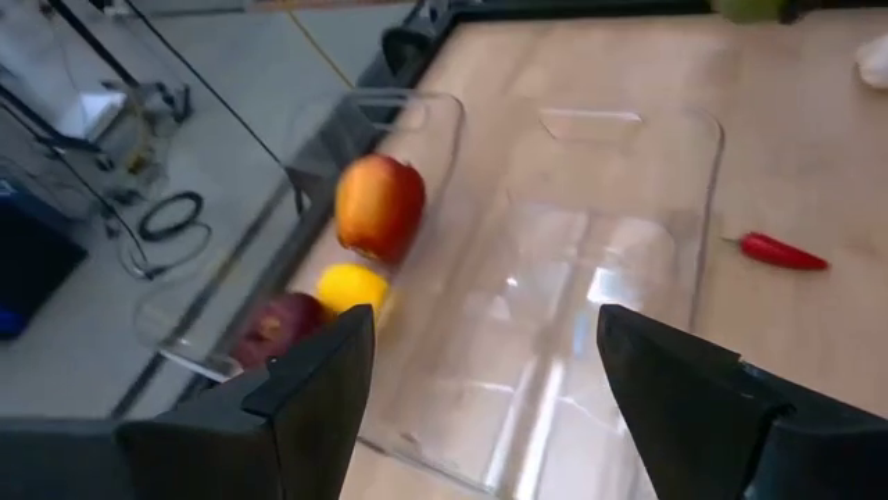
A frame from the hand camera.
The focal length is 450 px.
### Seen from the camera, does reaching the long dark red pepper seen at (763, 249) from its right put the hand between the apple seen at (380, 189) and the long dark red pepper seen at (763, 249)?
No

### From the camera's viewpoint, would 'go right of the long dark red pepper seen at (763, 249)' be a good hint for finding the yellow fruit seen at (353, 285)?
No

### Which sideways error, right or left from the camera's view, does the apple have when the gripper is the reference?
Left

### After turning the picture upside down, would the apple end up nearer the bottom edge than the yellow fruit seen at (353, 285)?
Yes

